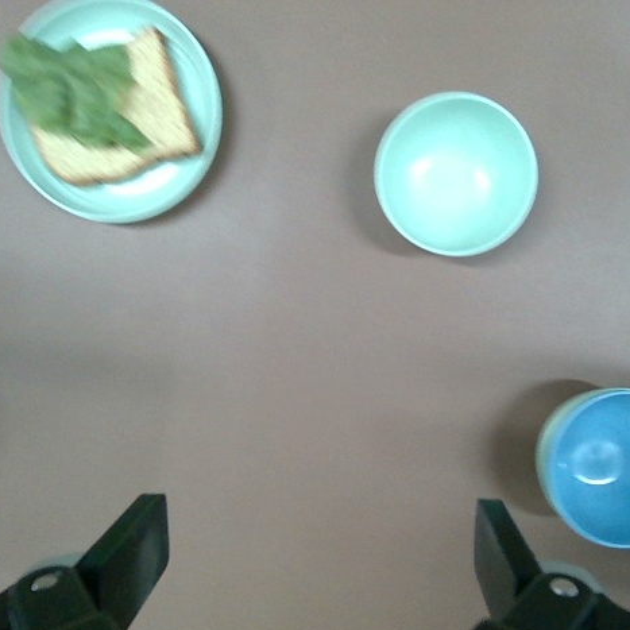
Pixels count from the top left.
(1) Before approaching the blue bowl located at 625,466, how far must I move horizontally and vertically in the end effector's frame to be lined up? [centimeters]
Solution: right 26.3, down 9.4
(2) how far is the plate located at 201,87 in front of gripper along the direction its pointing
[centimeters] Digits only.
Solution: 33.4
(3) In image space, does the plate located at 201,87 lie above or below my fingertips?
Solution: above
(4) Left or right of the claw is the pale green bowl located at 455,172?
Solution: right
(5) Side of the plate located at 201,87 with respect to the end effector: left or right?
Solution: left
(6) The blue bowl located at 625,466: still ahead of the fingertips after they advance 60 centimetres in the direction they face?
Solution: no
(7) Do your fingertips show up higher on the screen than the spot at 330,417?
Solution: no
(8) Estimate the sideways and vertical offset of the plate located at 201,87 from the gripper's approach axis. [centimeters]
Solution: left 13.0, up 25.6
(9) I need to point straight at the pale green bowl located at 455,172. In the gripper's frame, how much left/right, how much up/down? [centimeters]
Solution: right 10.1, up 17.8
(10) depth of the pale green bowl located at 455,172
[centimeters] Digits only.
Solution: 47.6
